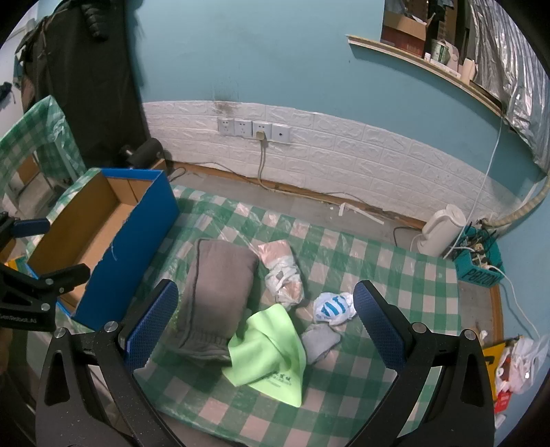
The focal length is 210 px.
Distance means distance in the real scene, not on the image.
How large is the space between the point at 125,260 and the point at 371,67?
84.1cm

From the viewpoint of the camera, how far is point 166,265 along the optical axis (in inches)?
13.56

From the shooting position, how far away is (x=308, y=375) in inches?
9.76

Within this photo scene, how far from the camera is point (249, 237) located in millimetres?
396

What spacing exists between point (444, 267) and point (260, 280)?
0.395 meters

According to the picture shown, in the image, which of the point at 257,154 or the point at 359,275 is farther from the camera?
the point at 257,154

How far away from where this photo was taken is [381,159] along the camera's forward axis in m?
0.742

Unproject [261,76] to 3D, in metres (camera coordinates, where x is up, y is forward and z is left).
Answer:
(0.548, 0.664, 0.018)

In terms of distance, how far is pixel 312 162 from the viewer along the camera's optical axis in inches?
34.57

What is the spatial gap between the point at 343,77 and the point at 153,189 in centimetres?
67.9

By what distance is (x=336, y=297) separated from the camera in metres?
0.291

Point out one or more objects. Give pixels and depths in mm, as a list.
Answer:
- green checked table (395, 275): 346 mm
- white kettle (442, 230): 649 mm
- small grey cloth (319, 340): 255 mm
- lime-green cloth (272, 350): 230 mm
- blue-and-white sock (333, 307): 276 mm
- folded grey garment (216, 292): 282 mm

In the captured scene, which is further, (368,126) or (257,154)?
(257,154)

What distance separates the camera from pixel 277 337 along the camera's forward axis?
0.790ft

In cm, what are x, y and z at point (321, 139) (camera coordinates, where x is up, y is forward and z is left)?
(33.2, 78.3, -22.3)

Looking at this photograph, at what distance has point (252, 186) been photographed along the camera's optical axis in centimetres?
106.0

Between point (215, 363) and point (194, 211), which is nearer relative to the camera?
point (215, 363)

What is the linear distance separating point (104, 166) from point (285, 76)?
940 mm
